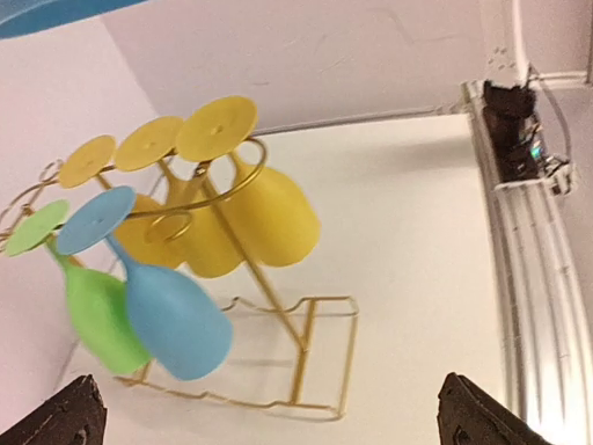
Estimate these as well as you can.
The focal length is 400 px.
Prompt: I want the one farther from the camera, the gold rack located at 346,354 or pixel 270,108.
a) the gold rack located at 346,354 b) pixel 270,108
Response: b)

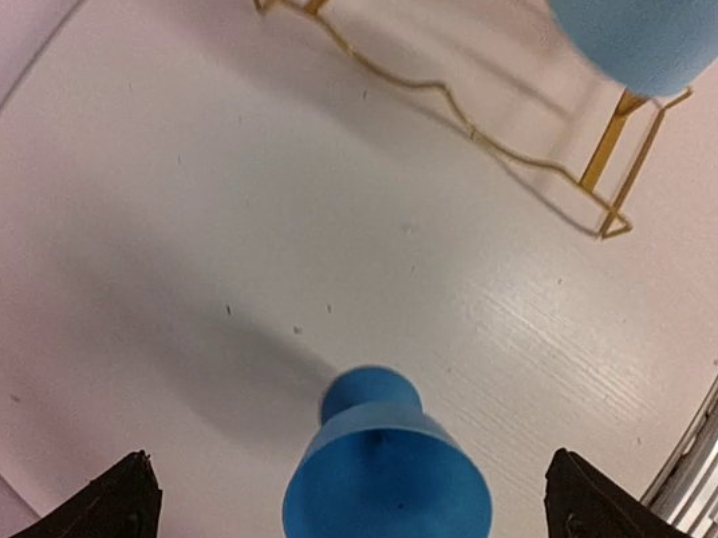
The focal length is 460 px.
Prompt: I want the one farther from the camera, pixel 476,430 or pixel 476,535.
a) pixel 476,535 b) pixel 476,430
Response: b)

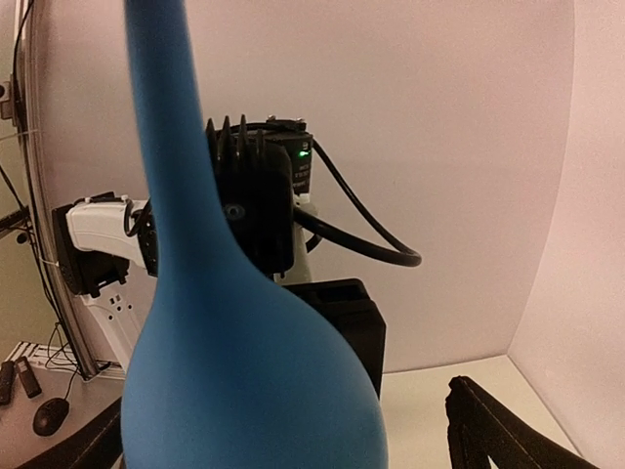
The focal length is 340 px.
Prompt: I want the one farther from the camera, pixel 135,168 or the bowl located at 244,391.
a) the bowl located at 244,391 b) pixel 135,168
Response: b)

